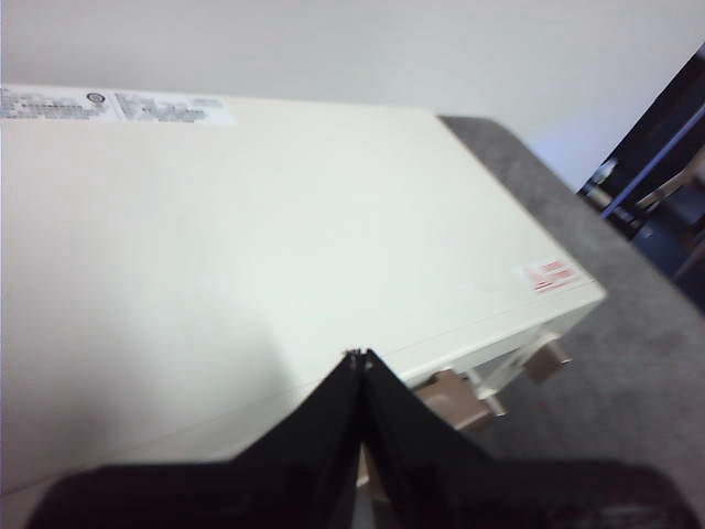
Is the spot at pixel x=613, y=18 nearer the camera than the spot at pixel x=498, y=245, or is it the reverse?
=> spot at pixel x=498, y=245
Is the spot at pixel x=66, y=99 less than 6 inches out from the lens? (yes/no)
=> no
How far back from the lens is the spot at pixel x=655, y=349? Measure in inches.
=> 27.0
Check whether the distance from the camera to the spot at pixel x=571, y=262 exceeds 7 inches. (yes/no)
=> yes
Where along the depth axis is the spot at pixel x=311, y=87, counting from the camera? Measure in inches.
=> 26.7
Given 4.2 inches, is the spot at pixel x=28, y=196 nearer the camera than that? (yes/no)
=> no
